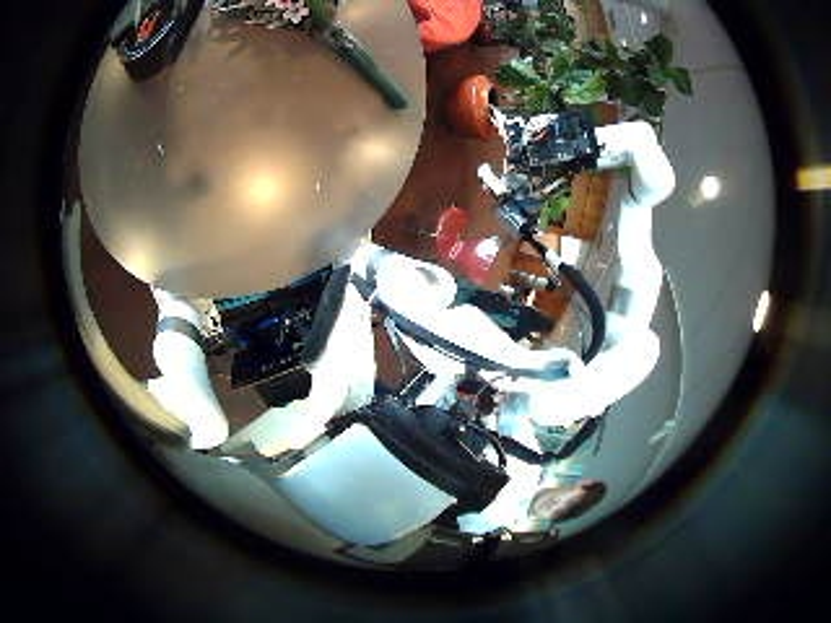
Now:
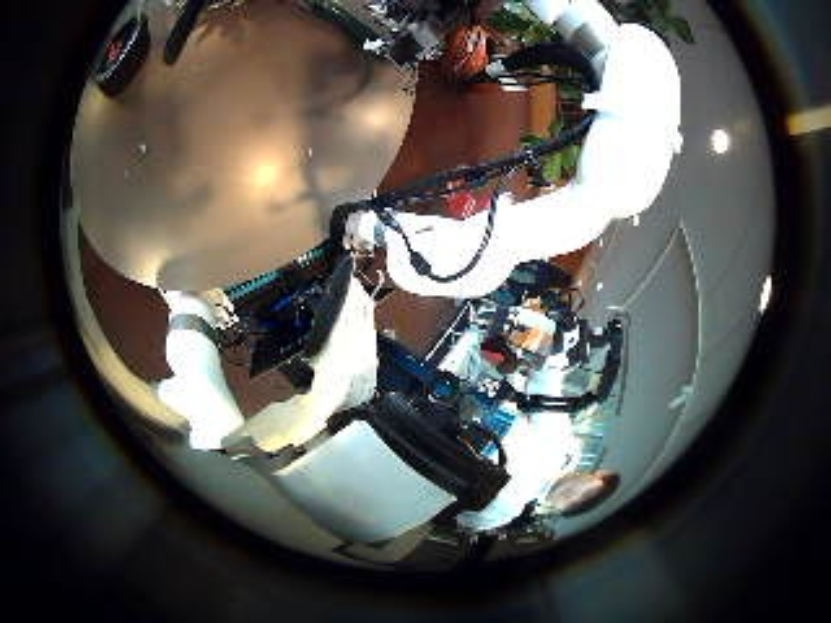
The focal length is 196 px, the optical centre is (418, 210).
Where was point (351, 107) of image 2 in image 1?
[361, 141]
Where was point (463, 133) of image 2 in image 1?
[458, 173]
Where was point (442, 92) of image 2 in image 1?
[444, 134]
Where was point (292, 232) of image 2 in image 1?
[294, 255]
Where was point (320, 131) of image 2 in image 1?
[329, 159]
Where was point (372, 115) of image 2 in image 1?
[379, 151]
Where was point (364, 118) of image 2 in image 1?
[372, 152]
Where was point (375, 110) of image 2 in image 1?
[383, 147]
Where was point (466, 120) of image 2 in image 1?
[462, 161]
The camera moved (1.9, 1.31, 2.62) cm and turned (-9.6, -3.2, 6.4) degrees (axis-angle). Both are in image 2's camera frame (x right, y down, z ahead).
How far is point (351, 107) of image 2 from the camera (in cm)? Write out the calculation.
Same point in image 1: (361, 141)
Lens distortion: too large to triangulate
Depth by eye ≈ 37.3 cm
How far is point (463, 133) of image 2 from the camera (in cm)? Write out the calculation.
Same point in image 1: (458, 173)
Lens distortion: small
Without the rotation = (458, 173) rotated by (9.6, 3.2, -6.4) degrees = (465, 132)
Parallax in x = 465 − 463 = 2 px, too small to triangulate
Depth by eye ≈ 224.7 cm
